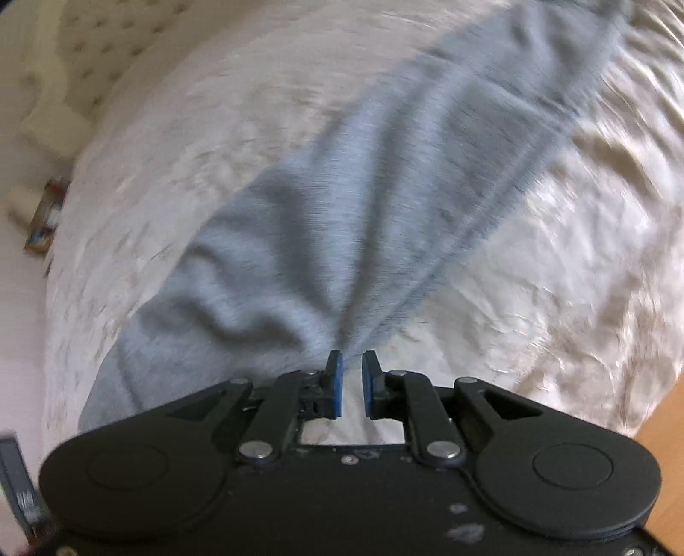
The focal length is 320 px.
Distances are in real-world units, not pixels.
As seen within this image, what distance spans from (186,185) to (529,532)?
17.05 inches

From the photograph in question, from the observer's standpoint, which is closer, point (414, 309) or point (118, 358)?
point (414, 309)

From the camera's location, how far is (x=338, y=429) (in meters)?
0.167

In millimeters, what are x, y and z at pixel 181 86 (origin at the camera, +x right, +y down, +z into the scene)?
(-371, -452, 528)

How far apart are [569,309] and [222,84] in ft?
1.813

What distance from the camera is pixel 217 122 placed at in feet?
1.218

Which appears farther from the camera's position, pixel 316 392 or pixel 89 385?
pixel 89 385

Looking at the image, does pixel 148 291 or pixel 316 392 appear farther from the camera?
pixel 148 291

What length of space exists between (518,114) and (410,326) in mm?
175

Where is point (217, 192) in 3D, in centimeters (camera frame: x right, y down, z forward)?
(-14.4, -10.8, 31.6)

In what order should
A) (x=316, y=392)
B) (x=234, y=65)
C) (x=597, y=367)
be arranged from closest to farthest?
(x=316, y=392), (x=597, y=367), (x=234, y=65)

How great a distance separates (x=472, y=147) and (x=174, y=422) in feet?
0.745

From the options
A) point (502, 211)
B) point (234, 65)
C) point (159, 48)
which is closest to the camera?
point (502, 211)

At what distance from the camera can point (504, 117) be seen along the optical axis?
19.1 cm

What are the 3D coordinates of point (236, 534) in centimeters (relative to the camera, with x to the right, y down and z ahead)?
(-1.7, 3.7, 3.6)

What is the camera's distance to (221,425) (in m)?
0.065

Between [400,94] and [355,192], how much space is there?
4.40 inches

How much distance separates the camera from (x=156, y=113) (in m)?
0.540

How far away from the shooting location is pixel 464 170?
0.195 m

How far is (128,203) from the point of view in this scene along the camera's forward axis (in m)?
0.438

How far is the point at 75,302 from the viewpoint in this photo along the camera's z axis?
0.446 m

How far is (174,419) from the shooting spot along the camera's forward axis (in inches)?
2.45

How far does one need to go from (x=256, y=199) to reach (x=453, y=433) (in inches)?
10.59
